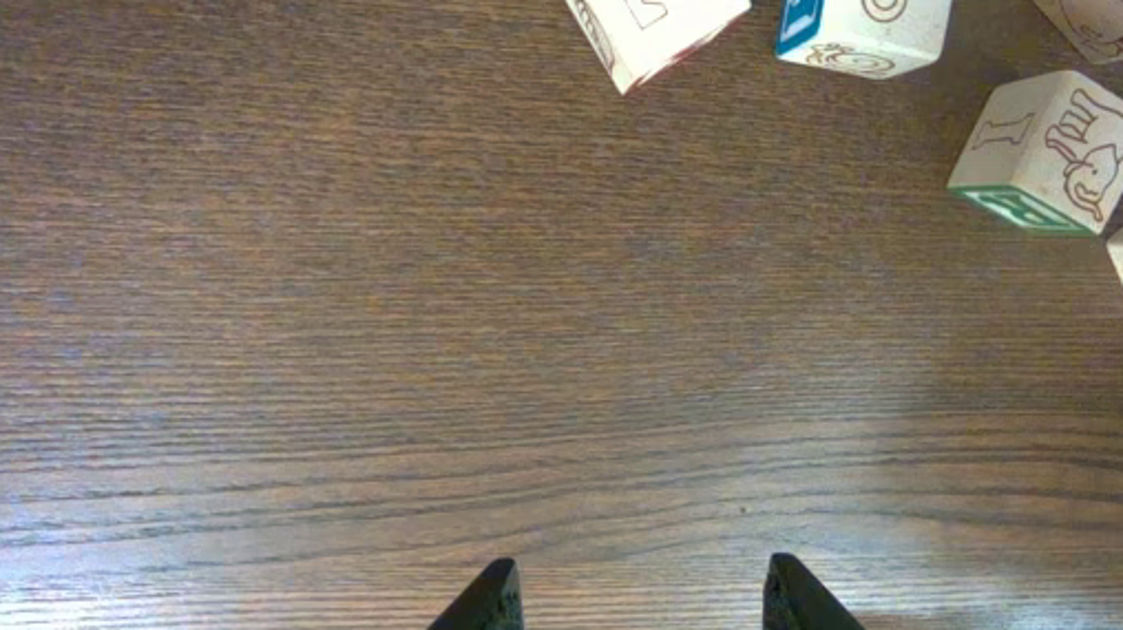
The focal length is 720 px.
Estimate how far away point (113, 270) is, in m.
0.17
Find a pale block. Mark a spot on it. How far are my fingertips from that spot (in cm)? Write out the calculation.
Where the fingertips would meet: at (642, 596), depth ~ 9.5 cm
Pale block: at (1057, 142), depth ~ 17.4 cm
Ahead = object depth - fingertip depth = 17.4 - 9.5 = 7.9 cm
Right of the fingertips ~ 10.1 cm
Down from the fingertips ~ -8.3 cm
Total distance = sqrt(ahead**2 + right**2 + down**2) = sqrt(7.9**2 + 10.1**2 + (-8.3)**2) = 15.3 cm
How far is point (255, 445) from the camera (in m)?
0.19
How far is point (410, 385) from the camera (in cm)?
18.9
